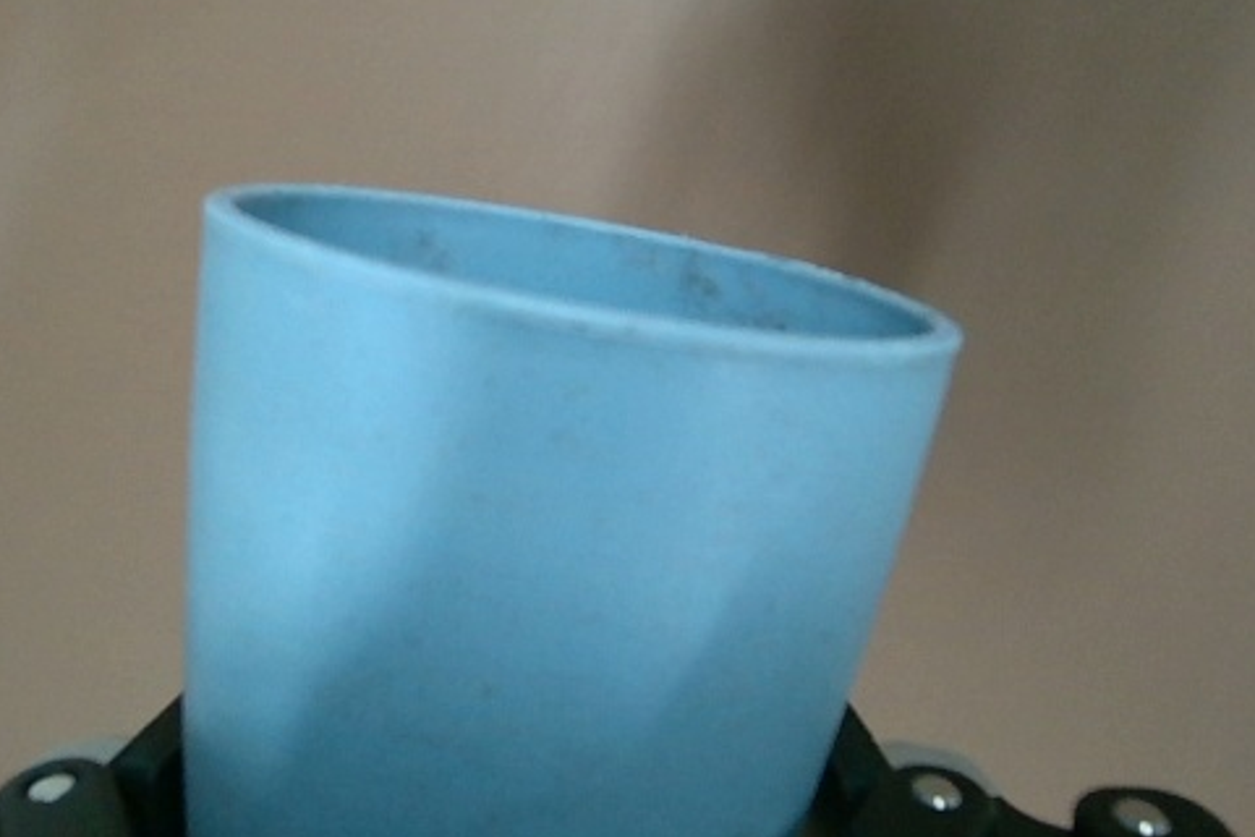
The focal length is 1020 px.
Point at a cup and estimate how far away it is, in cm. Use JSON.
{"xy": [555, 485], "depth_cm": 8.5}
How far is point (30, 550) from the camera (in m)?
0.502
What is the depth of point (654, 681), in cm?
9.3
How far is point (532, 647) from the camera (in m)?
0.090
